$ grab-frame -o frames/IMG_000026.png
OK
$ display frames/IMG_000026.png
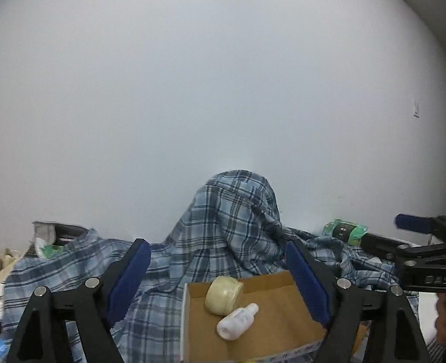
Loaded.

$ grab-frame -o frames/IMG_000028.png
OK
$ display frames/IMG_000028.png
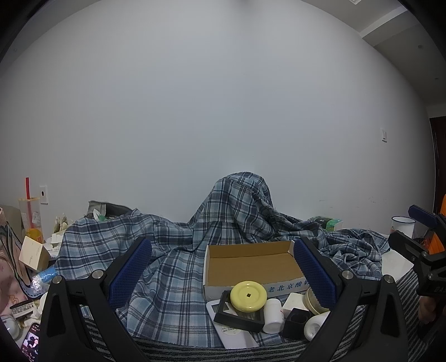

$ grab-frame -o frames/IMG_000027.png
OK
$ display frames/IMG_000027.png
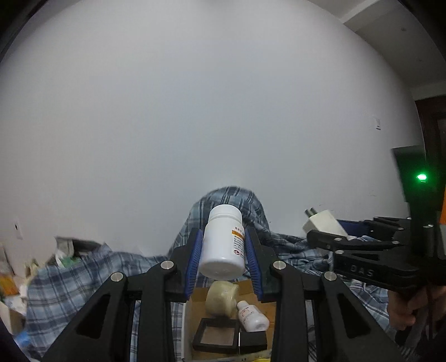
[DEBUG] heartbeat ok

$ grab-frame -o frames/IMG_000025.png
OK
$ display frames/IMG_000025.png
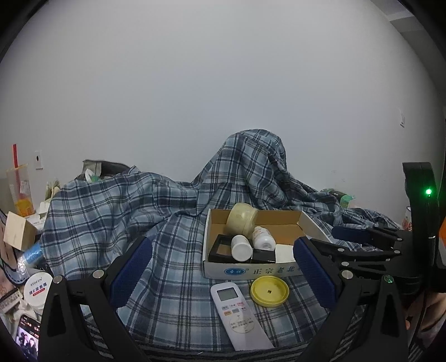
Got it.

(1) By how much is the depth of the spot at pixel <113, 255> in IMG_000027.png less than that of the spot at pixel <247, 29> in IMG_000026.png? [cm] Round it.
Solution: 14 centimetres.
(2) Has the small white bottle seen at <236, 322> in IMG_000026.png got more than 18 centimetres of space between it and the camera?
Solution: Yes.
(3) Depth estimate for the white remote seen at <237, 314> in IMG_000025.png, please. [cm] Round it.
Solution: Around 17 centimetres.
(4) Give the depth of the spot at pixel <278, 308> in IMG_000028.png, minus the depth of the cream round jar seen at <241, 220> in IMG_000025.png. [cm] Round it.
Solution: -13 centimetres.
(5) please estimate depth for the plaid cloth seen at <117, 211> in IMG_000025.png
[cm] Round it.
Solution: Around 32 centimetres.
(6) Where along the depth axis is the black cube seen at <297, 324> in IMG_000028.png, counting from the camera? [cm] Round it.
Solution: Around 16 centimetres.
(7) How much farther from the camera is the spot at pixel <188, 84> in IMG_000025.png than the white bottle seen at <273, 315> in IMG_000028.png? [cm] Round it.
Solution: 29 centimetres.
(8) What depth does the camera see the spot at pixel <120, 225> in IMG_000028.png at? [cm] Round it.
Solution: Around 40 centimetres.
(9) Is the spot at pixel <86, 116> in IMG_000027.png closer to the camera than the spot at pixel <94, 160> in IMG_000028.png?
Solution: Yes.
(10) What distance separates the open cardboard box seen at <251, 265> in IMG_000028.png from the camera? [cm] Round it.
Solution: Around 40 centimetres.
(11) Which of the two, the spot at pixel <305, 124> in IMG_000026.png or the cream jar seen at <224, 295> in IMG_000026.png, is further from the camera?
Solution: The spot at pixel <305, 124> in IMG_000026.png.
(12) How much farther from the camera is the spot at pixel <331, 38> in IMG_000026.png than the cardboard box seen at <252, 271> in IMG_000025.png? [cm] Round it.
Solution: 30 centimetres.
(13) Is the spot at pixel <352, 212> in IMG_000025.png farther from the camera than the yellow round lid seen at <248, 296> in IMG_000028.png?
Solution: Yes.
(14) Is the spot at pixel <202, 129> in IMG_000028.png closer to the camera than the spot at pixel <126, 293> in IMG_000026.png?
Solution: No.
